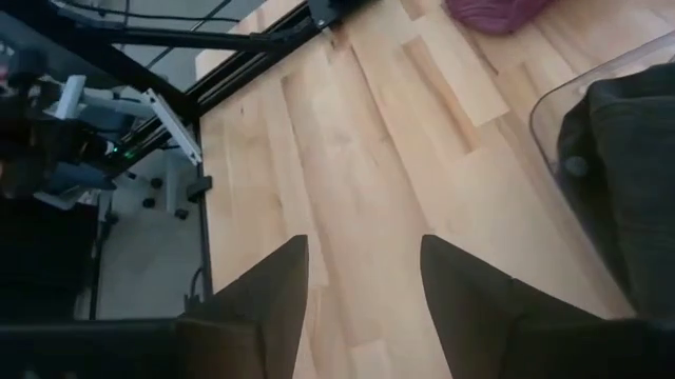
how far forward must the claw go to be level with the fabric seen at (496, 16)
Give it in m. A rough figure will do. Approximately 0.37 m.
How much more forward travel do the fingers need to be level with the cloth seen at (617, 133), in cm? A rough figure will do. The cloth seen at (617, 133) is 13 cm ahead.
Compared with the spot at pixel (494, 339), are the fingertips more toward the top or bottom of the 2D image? The fingertips are nearer the top of the 2D image than the spot at pixel (494, 339).
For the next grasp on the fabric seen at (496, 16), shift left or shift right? Right, no doubt.
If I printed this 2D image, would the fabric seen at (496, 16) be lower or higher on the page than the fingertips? The fabric seen at (496, 16) is higher in the 2D image.
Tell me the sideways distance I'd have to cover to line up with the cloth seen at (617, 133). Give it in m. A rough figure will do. 0.18 m right or so.
